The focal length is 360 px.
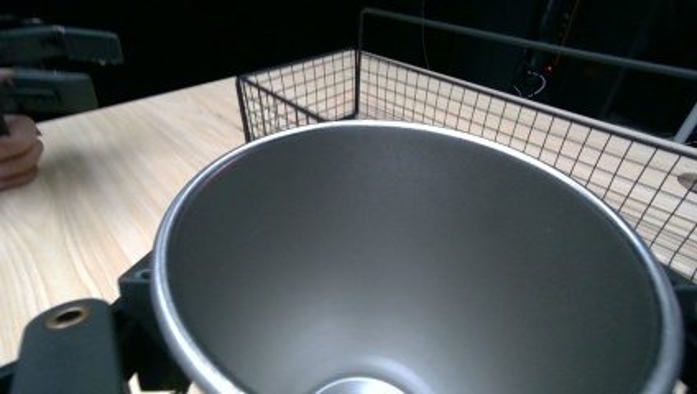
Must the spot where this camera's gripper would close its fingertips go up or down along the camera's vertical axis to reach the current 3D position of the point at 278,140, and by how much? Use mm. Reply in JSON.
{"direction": "up", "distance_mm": 19}

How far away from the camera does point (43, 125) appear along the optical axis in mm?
407

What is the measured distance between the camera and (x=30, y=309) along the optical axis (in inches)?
8.20

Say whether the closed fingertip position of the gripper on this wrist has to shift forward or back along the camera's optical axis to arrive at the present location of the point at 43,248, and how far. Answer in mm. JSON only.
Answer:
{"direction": "forward", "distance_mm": 136}

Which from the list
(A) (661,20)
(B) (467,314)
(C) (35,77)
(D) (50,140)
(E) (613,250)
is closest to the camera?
(E) (613,250)

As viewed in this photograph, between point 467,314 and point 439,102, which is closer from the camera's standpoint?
point 467,314

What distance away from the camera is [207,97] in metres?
0.478

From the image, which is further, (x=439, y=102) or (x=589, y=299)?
(x=439, y=102)

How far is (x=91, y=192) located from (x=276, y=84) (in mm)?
295

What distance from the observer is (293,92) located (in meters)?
0.496

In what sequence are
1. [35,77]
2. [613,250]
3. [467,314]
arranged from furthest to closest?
[35,77], [467,314], [613,250]

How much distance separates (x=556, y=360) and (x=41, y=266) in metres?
0.294

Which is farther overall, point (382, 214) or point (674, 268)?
point (674, 268)

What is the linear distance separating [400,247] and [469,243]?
0.020m

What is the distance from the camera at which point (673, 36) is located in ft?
4.360

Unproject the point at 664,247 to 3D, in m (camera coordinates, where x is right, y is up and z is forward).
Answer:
(0.228, -0.036, 0.255)

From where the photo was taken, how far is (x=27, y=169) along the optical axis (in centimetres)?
30.7

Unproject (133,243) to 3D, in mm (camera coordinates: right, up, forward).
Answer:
(-153, -34, 254)

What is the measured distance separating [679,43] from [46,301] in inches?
75.40

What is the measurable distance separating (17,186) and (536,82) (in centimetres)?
192.0

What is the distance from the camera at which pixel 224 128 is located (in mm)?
403

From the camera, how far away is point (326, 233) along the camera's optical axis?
9.8 cm

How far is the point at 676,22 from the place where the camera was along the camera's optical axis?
4.279ft

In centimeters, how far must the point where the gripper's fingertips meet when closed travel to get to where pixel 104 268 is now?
21.3

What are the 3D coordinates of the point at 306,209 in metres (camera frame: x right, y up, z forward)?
(-0.011, -0.003, 0.091)

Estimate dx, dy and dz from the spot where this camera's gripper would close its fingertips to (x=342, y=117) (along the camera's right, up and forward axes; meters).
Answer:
(-0.015, 0.101, 0.313)

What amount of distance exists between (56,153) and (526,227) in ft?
1.421
